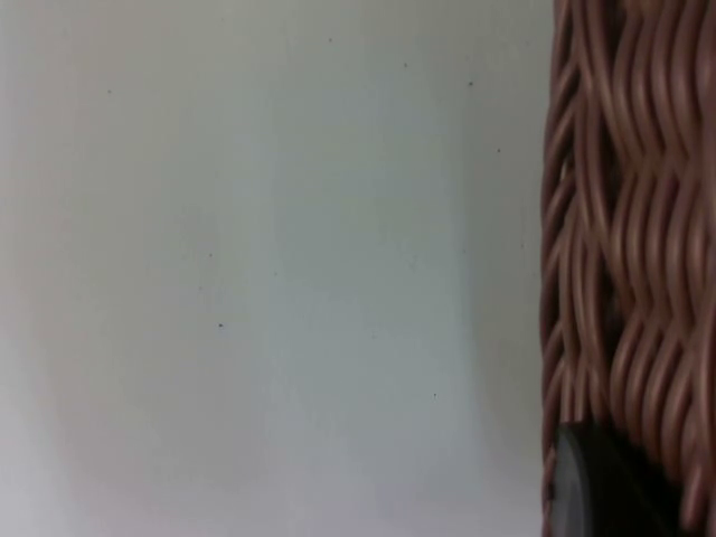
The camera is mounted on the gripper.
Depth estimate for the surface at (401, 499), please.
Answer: roughly 28.9 centimetres
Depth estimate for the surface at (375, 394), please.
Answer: roughly 28.1 centimetres
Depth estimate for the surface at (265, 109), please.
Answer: roughly 25.4 centimetres
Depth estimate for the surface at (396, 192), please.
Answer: roughly 27.7 centimetres
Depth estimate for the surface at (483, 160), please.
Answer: roughly 29.2 centimetres
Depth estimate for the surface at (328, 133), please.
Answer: roughly 26.4 centimetres
